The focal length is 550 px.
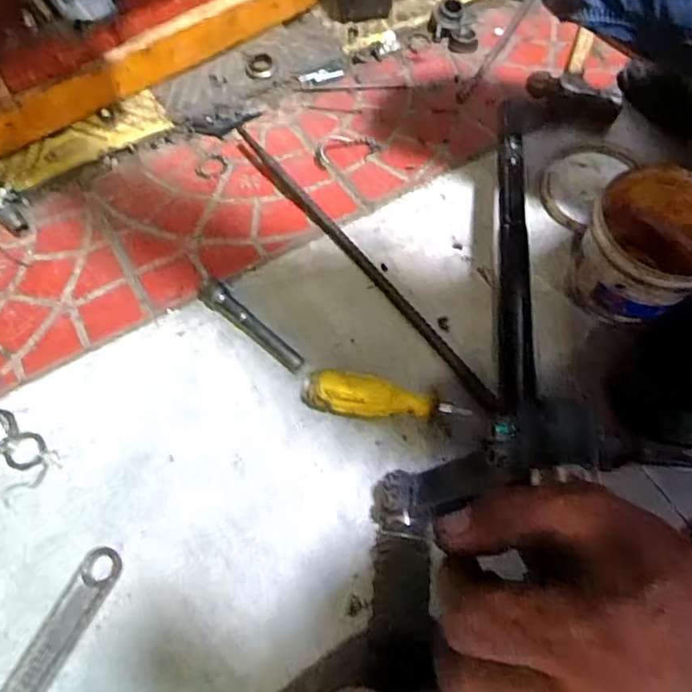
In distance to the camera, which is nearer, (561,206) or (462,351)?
(462,351)

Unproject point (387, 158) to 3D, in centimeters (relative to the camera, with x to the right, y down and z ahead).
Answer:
(4.9, -21.7, 63.5)

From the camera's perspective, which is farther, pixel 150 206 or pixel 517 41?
pixel 517 41

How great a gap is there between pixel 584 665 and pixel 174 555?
13.74 inches

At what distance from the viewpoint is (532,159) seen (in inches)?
24.37

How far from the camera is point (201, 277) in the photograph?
575mm

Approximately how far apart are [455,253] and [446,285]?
0.04m

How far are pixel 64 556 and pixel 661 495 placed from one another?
0.50 metres

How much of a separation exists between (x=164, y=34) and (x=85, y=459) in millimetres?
502

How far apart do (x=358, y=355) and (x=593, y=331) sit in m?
0.23

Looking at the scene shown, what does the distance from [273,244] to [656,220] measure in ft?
1.27

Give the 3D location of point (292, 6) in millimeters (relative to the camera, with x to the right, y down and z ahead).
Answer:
(-71, -452, 732)

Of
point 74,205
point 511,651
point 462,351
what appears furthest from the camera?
point 74,205

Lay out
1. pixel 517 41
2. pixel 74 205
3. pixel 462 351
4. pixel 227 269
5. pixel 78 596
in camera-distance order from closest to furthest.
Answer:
pixel 78 596 → pixel 462 351 → pixel 227 269 → pixel 74 205 → pixel 517 41

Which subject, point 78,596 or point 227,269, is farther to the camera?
point 227,269

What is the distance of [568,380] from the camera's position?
510 millimetres

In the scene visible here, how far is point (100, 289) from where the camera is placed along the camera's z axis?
1.882 feet

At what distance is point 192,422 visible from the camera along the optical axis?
50.8cm

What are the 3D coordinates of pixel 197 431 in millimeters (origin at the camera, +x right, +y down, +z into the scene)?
(-132, 76, 504)

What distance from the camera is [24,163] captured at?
0.66m

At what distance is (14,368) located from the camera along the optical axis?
0.54m

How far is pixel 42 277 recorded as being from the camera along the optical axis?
0.59 m

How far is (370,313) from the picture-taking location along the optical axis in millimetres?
554
